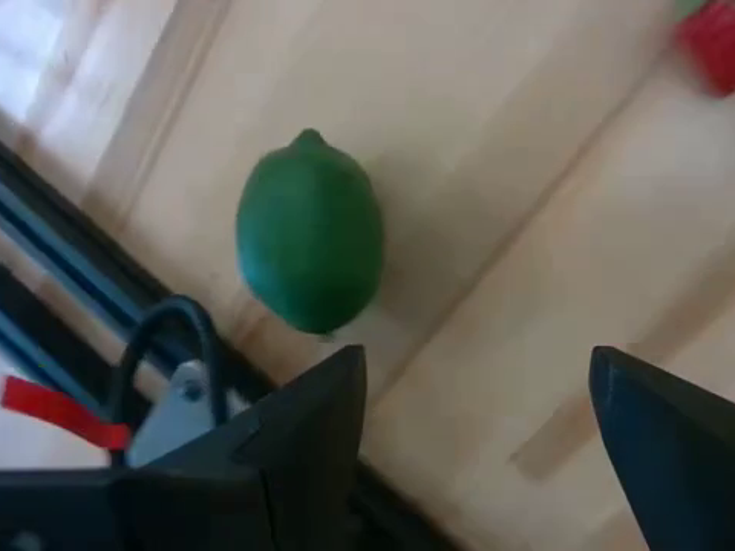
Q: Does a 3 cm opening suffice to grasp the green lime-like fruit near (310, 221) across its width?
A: No
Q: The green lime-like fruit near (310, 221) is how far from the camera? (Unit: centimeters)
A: Roughly 15.2 cm.
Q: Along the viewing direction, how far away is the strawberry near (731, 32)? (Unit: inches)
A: About 5.3 in.
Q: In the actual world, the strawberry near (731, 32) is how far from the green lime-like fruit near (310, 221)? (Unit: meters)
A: ~0.132 m
